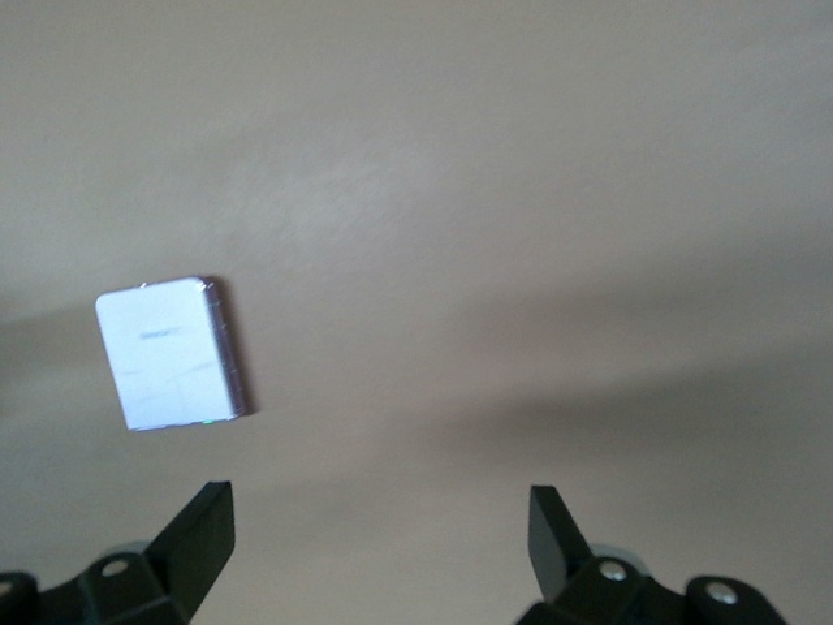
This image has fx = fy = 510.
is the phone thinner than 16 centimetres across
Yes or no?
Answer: yes
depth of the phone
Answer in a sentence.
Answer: The phone is at a depth of 29.3 centimetres.
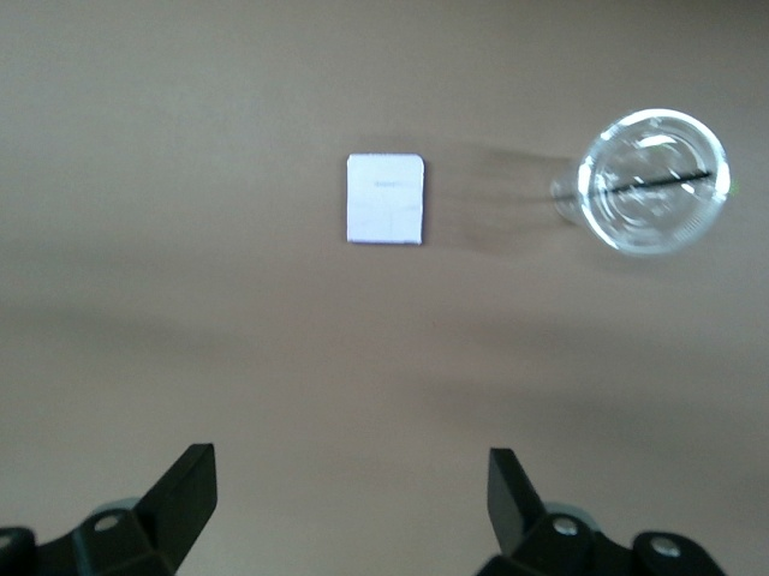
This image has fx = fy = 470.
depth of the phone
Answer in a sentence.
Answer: The phone is at a depth of 45.8 centimetres.
